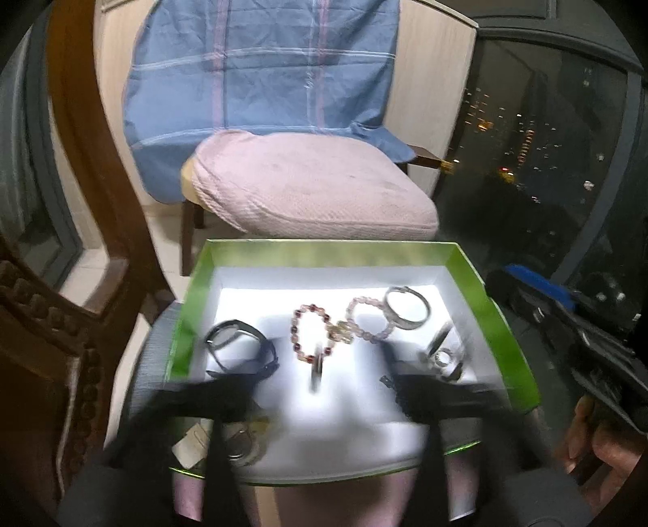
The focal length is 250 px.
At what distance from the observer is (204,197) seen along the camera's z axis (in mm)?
305

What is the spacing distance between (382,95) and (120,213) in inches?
36.28

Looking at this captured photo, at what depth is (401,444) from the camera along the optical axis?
16.1cm

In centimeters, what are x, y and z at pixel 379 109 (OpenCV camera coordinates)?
(20.7, -55.2, 80.2)

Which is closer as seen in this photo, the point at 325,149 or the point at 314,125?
the point at 325,149

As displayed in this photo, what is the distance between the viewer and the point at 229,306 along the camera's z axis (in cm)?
25.4

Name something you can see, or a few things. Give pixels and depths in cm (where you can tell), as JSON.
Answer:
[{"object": "green box", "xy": [190, 320], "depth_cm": 17.7}, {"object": "large dark window", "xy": [526, 162]}, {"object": "silver bangle", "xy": [406, 311]}, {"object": "dark watch", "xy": [239, 351], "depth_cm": 21.7}]

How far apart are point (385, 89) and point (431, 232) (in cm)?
72.8

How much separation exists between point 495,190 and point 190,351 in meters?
1.064

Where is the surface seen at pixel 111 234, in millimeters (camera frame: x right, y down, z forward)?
(-174, -18, 148)

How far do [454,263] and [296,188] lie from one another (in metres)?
0.216

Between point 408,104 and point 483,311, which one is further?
point 408,104

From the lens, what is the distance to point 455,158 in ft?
3.282

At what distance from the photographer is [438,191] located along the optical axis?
3.780 feet

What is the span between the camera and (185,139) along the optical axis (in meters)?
0.599

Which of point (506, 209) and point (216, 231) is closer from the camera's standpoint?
point (506, 209)

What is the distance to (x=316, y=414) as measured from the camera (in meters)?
0.182

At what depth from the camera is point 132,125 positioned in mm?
532
